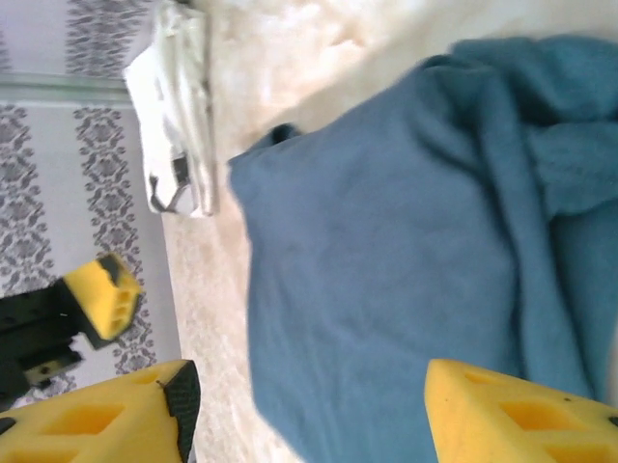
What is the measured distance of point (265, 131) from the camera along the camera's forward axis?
0.965ft

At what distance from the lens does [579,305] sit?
0.385ft

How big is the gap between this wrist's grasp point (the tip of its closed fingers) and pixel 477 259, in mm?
78

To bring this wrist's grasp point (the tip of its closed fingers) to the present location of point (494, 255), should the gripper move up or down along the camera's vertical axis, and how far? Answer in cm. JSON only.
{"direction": "up", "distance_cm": 2.9}

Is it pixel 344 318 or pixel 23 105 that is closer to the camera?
pixel 344 318

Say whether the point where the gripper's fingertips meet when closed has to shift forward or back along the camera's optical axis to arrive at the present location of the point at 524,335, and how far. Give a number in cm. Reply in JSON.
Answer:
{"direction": "forward", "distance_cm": 3.3}

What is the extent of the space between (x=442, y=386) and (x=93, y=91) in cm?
70.4

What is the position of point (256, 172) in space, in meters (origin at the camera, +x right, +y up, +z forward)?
(-0.033, 0.040, 0.241)

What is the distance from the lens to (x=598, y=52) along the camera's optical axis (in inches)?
3.99

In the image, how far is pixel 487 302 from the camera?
136mm

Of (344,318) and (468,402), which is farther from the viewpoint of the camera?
(344,318)

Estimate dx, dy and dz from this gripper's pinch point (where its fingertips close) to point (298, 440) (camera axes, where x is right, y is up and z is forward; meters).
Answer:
(-0.008, -0.105, 0.166)

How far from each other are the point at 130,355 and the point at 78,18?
0.541m

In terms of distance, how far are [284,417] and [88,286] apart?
165 mm

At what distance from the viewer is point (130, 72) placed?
1.764 feet

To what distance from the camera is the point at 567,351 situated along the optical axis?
11.8 centimetres

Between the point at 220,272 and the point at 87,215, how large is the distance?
0.350 meters

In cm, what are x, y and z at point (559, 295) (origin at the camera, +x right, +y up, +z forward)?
(7.8, -1.9, 11.7)

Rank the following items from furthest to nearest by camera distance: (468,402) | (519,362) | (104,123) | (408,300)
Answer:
(104,123) > (408,300) > (519,362) > (468,402)

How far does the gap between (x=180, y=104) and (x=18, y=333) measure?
0.249 meters

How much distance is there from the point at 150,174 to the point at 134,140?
165 millimetres

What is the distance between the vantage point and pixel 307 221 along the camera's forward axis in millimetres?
206

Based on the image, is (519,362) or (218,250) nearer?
(519,362)

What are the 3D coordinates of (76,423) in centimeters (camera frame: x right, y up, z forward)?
(-4.4, -3.5, 7.0)

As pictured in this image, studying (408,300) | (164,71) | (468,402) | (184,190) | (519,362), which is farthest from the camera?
(184,190)

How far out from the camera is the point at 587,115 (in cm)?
10.5

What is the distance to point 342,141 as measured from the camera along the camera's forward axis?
0.498 feet
